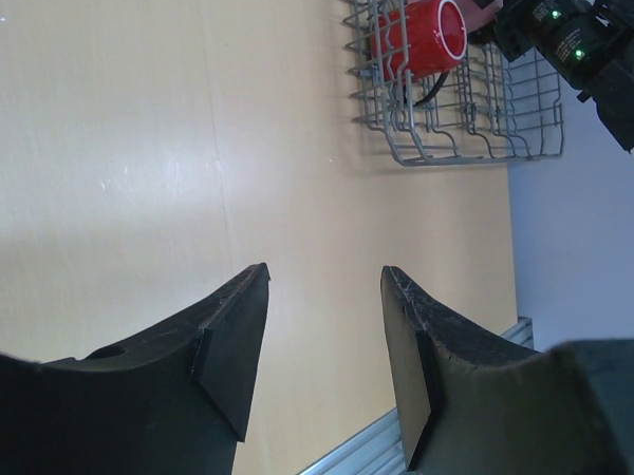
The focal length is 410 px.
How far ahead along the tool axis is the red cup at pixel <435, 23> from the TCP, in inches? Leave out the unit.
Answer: 14.9
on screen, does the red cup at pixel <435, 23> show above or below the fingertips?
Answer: above
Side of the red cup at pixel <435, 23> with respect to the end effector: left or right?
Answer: right
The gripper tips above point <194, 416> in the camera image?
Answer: yes
